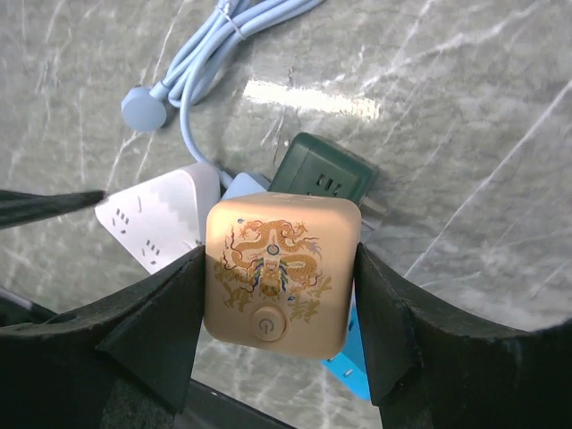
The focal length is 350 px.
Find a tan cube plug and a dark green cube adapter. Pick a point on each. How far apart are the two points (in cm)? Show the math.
Tan cube plug: at (281, 249), depth: about 12.7 cm
Dark green cube adapter: at (315, 167), depth: about 22.7 cm
Gap in the image plane: about 4.6 cm
Depth gap = 22.7 - 12.7 = 10.0 cm
Distance = sqrt(gap in the image plane^2 + depth gap^2) = sqrt(4.6^2 + 10.0^2) = 11.0 cm
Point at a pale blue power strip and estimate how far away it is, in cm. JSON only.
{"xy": [349, 365], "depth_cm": 20.9}
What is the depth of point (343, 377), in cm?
21.2
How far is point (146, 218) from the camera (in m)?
0.302
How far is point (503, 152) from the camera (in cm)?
24.0
